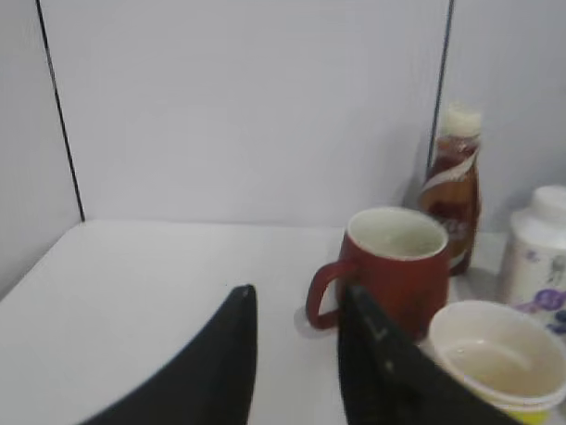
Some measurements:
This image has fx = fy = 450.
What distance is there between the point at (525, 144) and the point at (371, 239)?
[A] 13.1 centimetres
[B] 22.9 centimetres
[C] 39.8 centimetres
B

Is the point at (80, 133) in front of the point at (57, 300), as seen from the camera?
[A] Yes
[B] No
B

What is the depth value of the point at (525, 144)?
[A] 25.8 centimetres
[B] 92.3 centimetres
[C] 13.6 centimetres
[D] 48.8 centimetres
D

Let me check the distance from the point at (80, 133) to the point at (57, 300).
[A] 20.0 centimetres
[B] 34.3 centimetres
A

